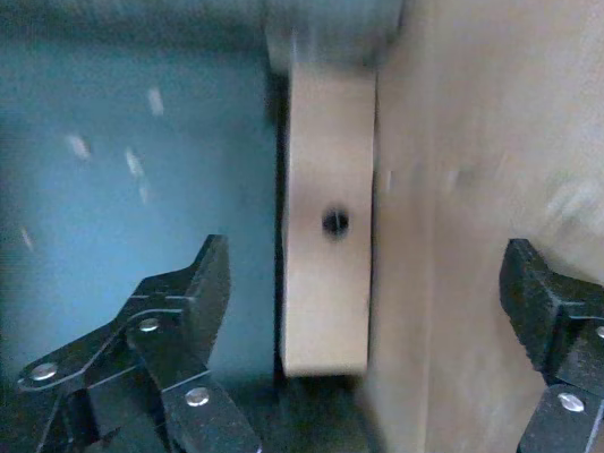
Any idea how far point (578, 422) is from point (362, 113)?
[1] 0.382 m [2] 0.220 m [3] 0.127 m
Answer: 2
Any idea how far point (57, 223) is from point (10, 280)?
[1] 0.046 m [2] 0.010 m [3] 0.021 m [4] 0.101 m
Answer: 1
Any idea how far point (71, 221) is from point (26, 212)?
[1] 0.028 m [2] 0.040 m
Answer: 1
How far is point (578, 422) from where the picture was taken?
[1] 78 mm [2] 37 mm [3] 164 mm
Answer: 1
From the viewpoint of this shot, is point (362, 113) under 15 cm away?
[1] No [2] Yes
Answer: 1
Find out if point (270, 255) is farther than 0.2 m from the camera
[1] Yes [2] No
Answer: 1
